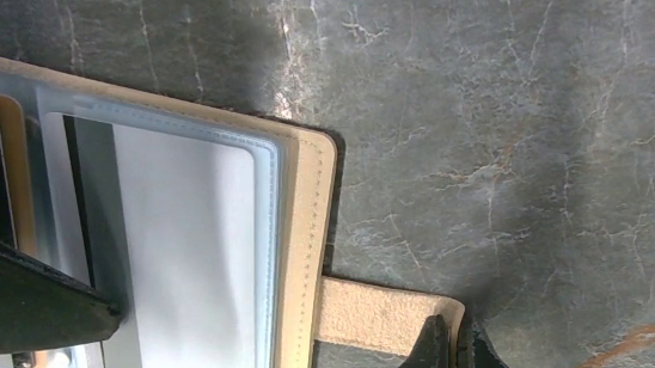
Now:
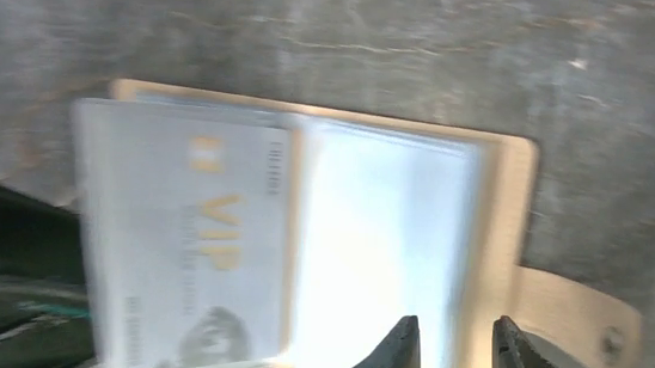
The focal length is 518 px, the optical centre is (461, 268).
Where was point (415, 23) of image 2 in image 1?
out of view
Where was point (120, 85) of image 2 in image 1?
out of view
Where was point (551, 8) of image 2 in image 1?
out of view
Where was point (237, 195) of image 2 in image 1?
out of view
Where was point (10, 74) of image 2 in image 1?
out of view
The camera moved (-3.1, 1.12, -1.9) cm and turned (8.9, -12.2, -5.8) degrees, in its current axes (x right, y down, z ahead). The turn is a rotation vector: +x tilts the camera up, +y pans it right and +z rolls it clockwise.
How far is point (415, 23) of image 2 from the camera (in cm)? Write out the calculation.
Match in image 1: out of view, so can't triangulate
Depth by eye: about 16.1 cm
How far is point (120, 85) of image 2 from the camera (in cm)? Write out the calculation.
Match in image 1: out of view, so can't triangulate
Depth by eye: about 20.1 cm
